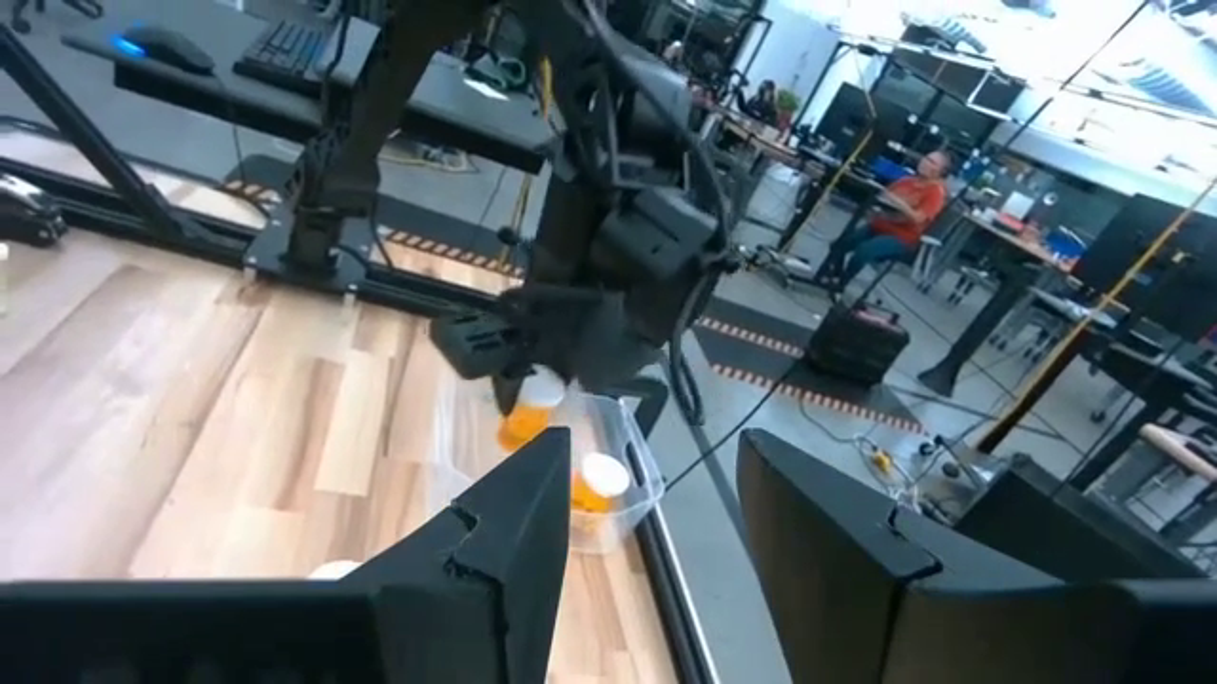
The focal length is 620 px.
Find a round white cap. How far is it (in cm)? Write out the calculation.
Location: (601, 472)
Edges: (581, 463), (629, 487)
Size in the image = sqrt((629 - 581)^2 + (487 - 463)^2) = 54 px
Actual size: about 4.7 cm
Distance from the camera = focal length * actual size / size in the image = 620 * 4.7 / 54 = 54.0 cm
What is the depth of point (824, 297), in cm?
501.5
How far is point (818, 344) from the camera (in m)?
3.583
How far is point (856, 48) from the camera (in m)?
5.083
